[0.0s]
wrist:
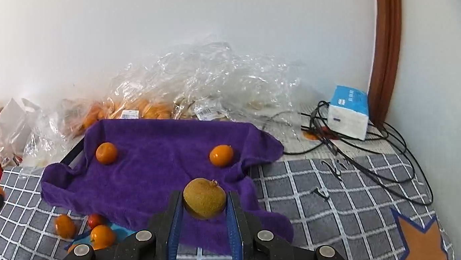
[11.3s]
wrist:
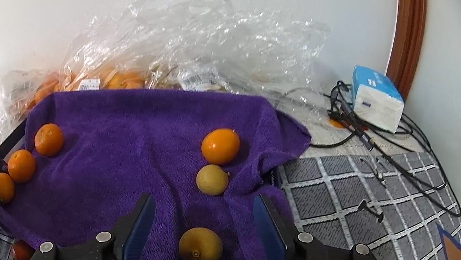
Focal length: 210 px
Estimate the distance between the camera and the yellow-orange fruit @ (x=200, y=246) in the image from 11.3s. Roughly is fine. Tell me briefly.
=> 0.11 m or so.
